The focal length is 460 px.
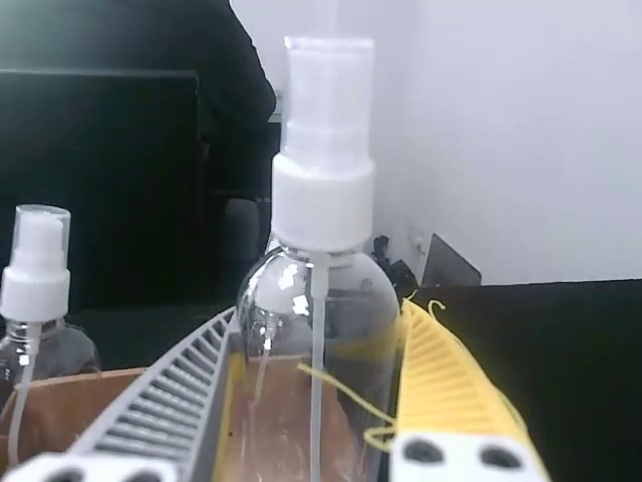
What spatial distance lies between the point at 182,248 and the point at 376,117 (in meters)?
1.131

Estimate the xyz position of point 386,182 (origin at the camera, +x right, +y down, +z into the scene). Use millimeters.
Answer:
(285, -194, 1664)

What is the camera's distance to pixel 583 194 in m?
0.884

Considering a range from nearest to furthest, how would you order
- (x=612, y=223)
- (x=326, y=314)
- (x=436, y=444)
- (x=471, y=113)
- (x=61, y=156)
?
(x=436, y=444), (x=326, y=314), (x=61, y=156), (x=612, y=223), (x=471, y=113)

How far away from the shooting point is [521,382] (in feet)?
1.126

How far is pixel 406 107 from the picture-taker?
1.515 m

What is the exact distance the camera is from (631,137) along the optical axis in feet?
2.556

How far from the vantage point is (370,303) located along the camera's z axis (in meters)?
0.108

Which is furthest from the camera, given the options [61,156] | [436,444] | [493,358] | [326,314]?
[61,156]

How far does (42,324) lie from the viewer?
0.586 ft

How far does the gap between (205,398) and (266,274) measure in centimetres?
3.3

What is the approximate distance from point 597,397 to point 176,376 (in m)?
0.347

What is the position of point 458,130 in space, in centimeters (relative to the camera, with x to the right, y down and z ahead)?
(41.3, -28.9, 125.4)

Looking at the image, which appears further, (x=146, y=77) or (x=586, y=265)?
(x=586, y=265)

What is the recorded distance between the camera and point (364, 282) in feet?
0.356

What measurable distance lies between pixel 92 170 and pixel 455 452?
0.533 metres

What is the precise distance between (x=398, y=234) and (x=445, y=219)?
31.1cm

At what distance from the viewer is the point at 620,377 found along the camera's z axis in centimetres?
35.4

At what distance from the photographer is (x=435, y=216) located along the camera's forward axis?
4.678 feet

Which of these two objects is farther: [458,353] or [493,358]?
[493,358]

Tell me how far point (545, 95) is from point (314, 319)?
102.5 cm

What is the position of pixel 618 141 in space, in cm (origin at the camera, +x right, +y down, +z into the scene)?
(54.5, -16.6, 80.3)

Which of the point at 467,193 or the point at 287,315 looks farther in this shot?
the point at 467,193
